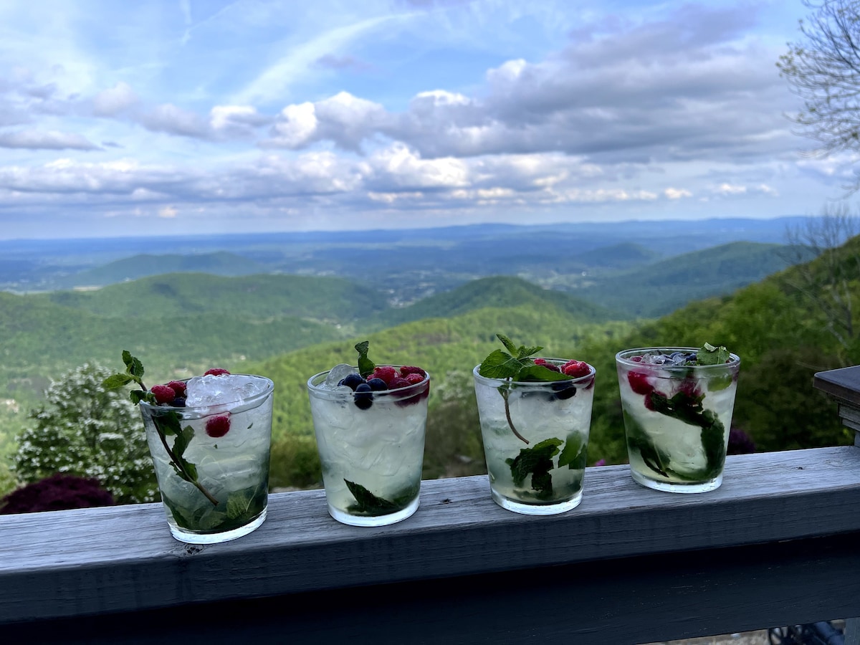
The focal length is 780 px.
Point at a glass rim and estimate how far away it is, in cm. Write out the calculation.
Position in the image: (219, 403)
Opposite edges: (142, 407), (272, 388)
Apparent size = √((272 − 142)² + (407 − 388)²) = 131 px
Actual size ≈ 8.8 cm
Depth = focal length × actual size / apparent size = 780 × 8.8 / 131 = 52.4 cm
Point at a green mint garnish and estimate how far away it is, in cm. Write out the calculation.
Position in the image: (160, 421)
Opposite edges: (122, 353), (215, 504)
Apparent size = √((215 − 122)² + (504 − 353)²) = 177 px
Actual size ≈ 11.3 cm
Depth = focal length × actual size / apparent size = 780 × 11.3 / 177 = 49.8 cm
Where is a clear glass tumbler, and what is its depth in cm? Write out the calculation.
Position in the image: (212, 461)
Opposite edges: (198, 542), (228, 375)
Apparent size = √((228 − 198)² + (542 − 375)²) = 170 px
Actual size ≈ 11.0 cm
Depth = focal length × actual size / apparent size = 780 × 11.0 / 170 = 50.5 cm
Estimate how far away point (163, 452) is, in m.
0.502
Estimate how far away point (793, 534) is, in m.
0.552
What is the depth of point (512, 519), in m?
0.516
